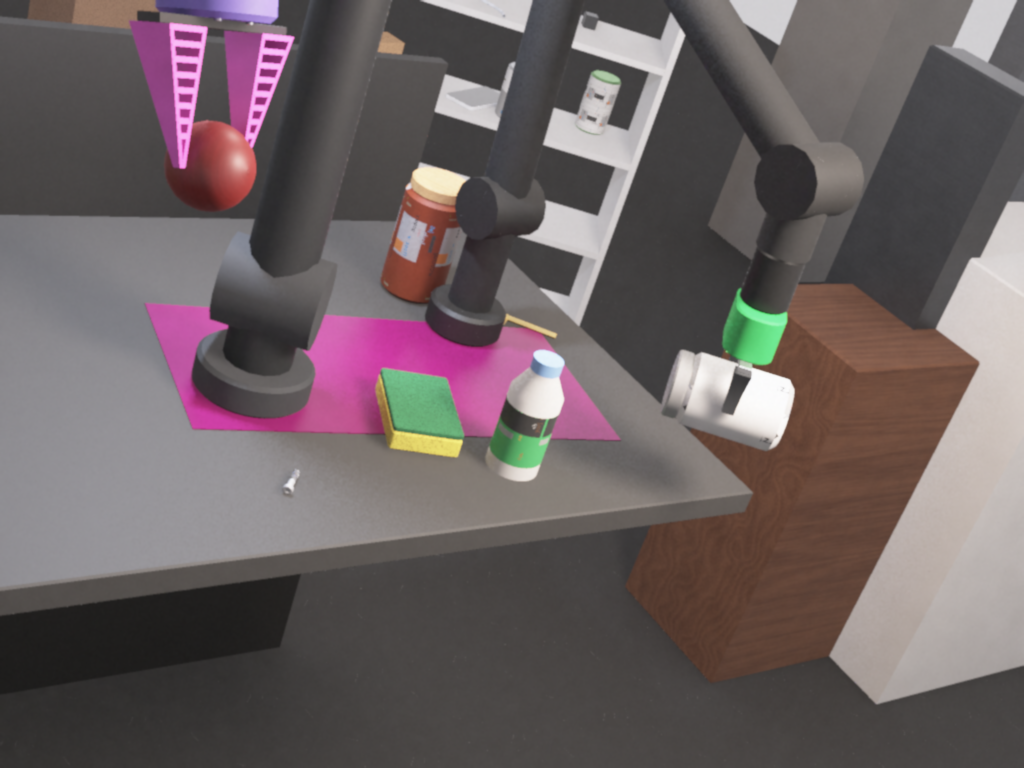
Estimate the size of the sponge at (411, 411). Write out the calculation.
Real span ≈ 7.7 cm
Edges: (379, 407), (458, 418)
Span in the image = sqrt((458 - 379)^2 + (418 - 407)^2) = 80 px
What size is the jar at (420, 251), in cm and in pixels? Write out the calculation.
Real span ≈ 15.4 cm
Edges: (407, 301), (444, 171)
Span in the image = sqrt((444 - 407)^2 + (301 - 171)^2) = 135 px
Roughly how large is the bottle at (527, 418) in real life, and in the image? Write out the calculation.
Real span ≈ 13.1 cm
Edges: (507, 477), (551, 352)
Span in the image = sqrt((551 - 507)^2 + (477 - 352)^2) = 133 px
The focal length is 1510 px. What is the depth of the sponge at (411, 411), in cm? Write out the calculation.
Depth = focal length * real span / span in the image = 1510 * 7.7 / 80 = 145.3 cm
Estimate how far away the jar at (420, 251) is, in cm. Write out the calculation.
Depth = focal length * real span / span in the image = 1510 * 15.4 / 135 = 172.3 cm
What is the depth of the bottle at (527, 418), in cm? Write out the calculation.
Depth = focal length * real span / span in the image = 1510 * 13.1 / 133 = 148.7 cm
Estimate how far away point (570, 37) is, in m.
1.537
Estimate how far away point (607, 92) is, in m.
3.164
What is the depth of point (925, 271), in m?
2.649
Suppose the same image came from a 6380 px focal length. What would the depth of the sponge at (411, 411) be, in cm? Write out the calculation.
Depth = focal length * real span / span in the image = 6380 * 7.7 / 80 = 614.1 cm
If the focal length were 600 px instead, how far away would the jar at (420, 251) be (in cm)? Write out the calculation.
Depth = focal length * real span / span in the image = 600 * 15.4 / 135 = 68.4 cm
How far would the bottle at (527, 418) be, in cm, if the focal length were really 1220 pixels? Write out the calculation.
Depth = focal length * real span / span in the image = 1220 * 13.1 / 133 = 120.2 cm
